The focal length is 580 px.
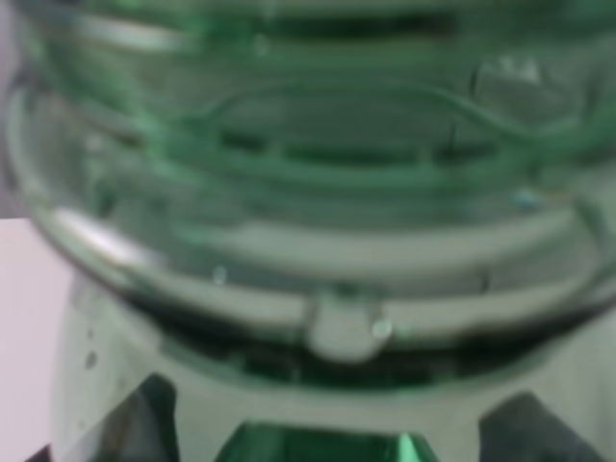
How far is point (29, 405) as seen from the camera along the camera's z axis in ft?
0.883

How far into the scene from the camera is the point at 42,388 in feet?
0.902

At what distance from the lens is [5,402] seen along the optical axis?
0.271 metres

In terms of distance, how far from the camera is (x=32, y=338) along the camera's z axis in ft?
0.965

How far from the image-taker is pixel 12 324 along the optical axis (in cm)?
30.0

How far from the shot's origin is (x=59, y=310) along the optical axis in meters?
0.304

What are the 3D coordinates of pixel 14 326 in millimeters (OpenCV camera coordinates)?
(-149, 48, 299)

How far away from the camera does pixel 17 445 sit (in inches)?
10.14

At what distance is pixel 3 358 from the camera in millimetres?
286

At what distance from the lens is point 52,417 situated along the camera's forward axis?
0.264 m
